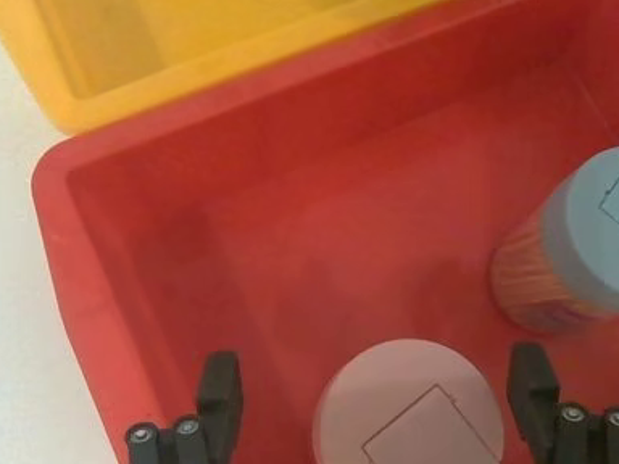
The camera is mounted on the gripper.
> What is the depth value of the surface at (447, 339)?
approx. 249 millimetres
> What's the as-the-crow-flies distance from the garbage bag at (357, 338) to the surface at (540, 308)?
garbage bag not visible
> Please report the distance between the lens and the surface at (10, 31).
approx. 210 millimetres
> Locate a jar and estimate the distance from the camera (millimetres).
(410, 419), 161 millimetres
